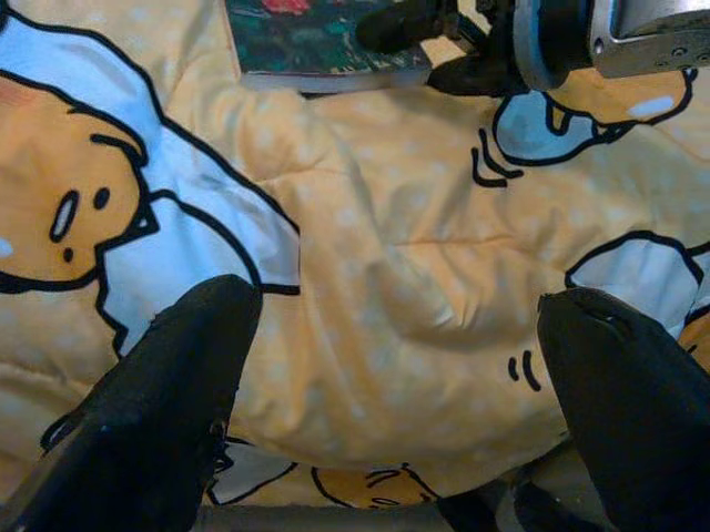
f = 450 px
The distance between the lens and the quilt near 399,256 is 25.7 cm.
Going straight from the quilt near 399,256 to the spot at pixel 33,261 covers 20.0 cm.
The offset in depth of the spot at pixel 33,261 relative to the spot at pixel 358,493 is -26.0 cm.
